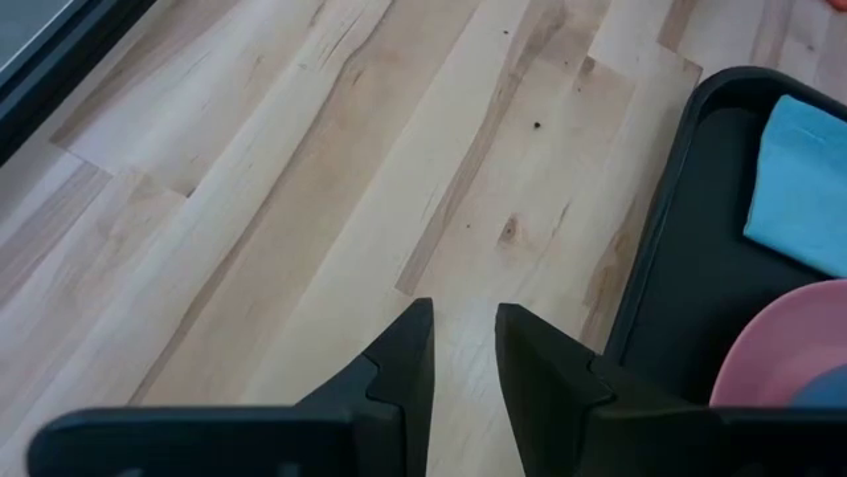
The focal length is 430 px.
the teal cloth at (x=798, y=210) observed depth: 30.1 cm
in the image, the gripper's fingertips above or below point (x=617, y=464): above
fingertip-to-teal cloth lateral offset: 25.2 cm to the right
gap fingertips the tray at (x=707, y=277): 25.2 cm
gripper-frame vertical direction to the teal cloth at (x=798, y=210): down
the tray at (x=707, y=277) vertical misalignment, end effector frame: 6.4 cm down
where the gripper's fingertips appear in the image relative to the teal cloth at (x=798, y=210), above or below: below
